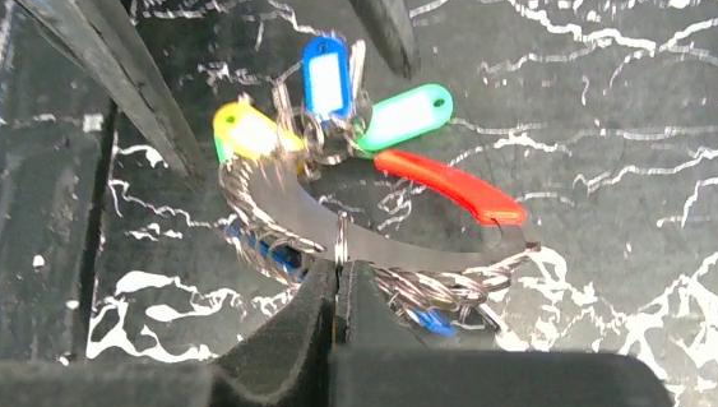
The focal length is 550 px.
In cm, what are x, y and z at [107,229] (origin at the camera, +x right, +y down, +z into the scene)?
(-12.1, 1.2, 26.9)

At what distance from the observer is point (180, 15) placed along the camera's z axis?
0.298 meters

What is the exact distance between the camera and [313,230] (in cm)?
17.9

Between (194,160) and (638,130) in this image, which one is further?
(638,130)

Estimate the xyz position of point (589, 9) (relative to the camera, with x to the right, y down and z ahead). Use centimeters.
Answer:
(11.4, -9.5, 26.9)

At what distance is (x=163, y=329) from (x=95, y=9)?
0.172 metres

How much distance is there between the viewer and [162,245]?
26.2 cm

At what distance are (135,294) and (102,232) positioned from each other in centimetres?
3.7

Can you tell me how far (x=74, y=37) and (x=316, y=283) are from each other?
0.070 meters

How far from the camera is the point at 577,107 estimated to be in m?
0.255

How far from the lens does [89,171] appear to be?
0.280 metres

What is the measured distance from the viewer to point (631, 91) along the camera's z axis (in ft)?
0.834

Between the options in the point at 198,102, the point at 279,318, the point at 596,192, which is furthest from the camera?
the point at 198,102

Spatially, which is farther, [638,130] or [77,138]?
[77,138]

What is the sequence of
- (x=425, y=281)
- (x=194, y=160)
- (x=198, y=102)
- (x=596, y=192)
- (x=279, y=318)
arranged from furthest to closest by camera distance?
(x=198, y=102), (x=596, y=192), (x=425, y=281), (x=194, y=160), (x=279, y=318)

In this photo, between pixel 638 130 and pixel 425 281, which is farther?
pixel 638 130

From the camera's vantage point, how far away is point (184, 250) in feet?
0.853

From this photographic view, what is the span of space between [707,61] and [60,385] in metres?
0.295

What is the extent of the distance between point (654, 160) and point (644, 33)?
0.212 ft

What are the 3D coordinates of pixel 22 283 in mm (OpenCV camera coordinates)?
(-163, 39, 269)

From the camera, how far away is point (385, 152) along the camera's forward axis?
0.238 m

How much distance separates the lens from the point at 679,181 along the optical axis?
0.240 m

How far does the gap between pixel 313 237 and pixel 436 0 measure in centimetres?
16.4
